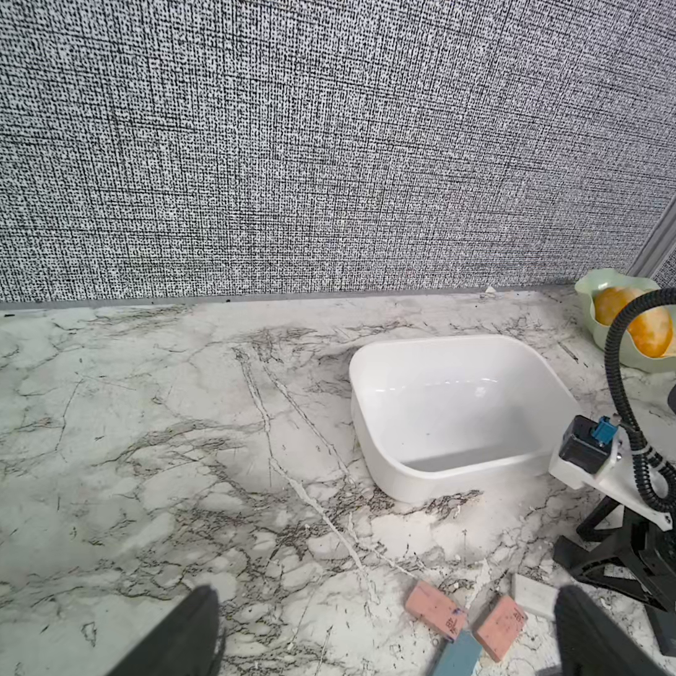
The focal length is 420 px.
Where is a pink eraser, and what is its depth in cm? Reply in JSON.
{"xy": [504, 623], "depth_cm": 33.4}
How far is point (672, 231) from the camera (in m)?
0.799
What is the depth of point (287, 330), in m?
0.514
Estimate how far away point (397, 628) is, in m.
0.320
